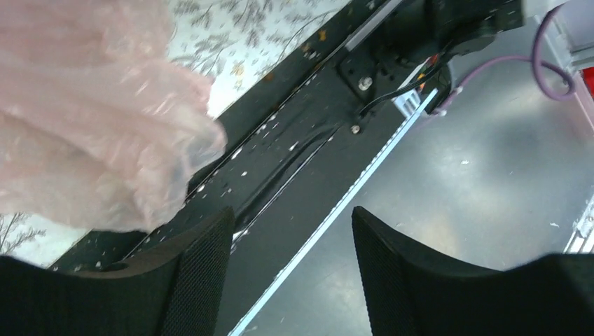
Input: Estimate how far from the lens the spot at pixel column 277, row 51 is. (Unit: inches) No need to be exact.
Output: 12 inches.
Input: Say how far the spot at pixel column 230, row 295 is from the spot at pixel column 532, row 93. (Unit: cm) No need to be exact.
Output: 54 centimeters.
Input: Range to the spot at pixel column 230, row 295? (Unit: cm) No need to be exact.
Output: 29 centimeters.
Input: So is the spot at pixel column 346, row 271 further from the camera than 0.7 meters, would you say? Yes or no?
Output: No.
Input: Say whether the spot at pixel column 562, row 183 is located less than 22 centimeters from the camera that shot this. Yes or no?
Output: No.
